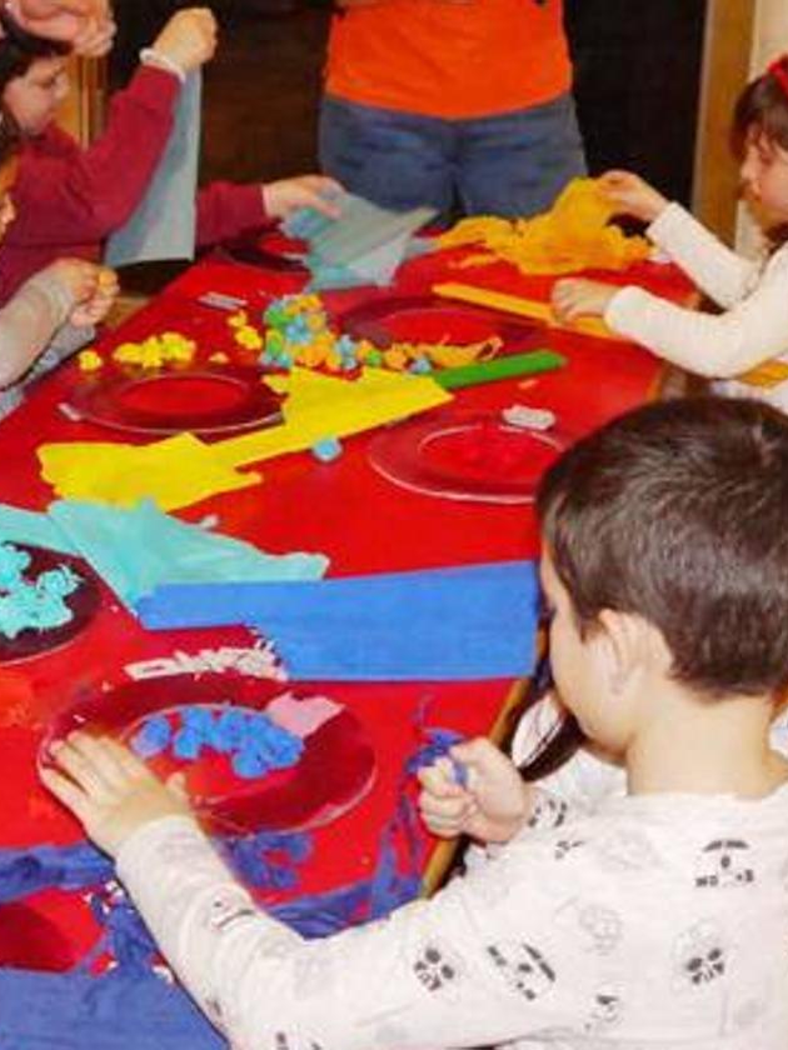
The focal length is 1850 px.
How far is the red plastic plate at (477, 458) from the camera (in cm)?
225.4
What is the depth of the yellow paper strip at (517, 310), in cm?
281.1
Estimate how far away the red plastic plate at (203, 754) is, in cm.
161.5
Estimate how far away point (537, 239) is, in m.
3.059
